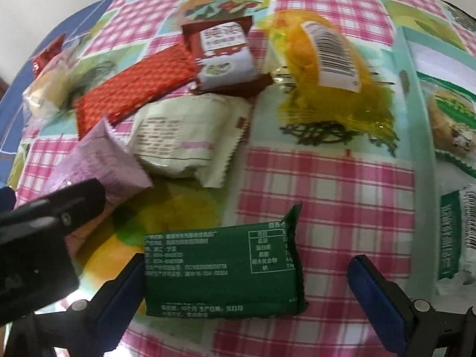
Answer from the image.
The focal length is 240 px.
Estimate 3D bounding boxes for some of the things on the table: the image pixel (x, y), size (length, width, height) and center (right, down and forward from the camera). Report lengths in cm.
1. yellow snack packet: [333, 82]; [9.2, 9.1, 4.9]; [6.3, -7.2, 12.5] cm
2. clear plastic snack packet: [198, 137]; [7.3, 5.8, 2.0]; [-3.2, -2.1, 13.6] cm

